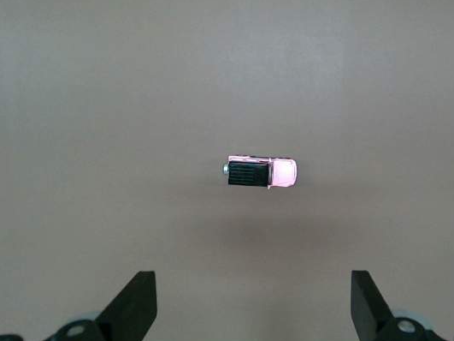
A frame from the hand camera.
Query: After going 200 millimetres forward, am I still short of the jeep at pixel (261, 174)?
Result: yes
